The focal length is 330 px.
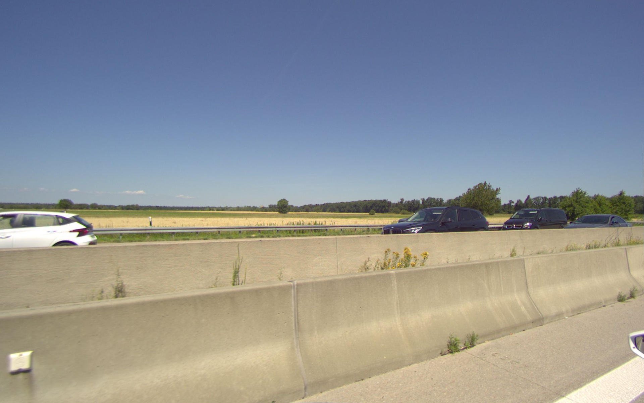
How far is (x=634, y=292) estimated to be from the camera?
5.89 metres

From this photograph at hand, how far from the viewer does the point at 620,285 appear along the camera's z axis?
5.82 metres

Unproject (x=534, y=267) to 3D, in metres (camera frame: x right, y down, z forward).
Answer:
(3.02, 0.88, 4.76)

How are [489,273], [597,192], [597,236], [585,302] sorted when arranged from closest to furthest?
[489,273]
[585,302]
[597,236]
[597,192]

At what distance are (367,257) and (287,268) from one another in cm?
156

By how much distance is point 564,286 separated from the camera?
5049 mm

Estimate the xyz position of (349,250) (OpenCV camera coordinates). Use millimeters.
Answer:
(429, 785, 5760)

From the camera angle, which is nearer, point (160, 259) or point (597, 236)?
point (160, 259)

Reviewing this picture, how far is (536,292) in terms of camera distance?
15.3 feet

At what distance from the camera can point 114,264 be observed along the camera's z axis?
157 inches

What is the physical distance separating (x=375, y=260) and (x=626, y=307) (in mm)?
3867

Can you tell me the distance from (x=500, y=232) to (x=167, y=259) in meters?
7.36

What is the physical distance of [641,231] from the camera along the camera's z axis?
1279 centimetres

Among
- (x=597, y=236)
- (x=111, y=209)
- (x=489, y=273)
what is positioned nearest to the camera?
(x=489, y=273)

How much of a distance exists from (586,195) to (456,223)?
64.8 metres

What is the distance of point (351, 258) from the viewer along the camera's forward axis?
5756 mm

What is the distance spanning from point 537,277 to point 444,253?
7.41ft

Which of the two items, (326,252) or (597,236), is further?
(597,236)

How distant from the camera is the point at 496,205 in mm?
66471

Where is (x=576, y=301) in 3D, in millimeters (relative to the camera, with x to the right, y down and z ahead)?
(3779, 1398, 4954)

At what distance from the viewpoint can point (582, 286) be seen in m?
5.26

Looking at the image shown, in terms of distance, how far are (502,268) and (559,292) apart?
4.47 feet

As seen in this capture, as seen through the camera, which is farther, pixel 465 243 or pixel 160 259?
pixel 465 243
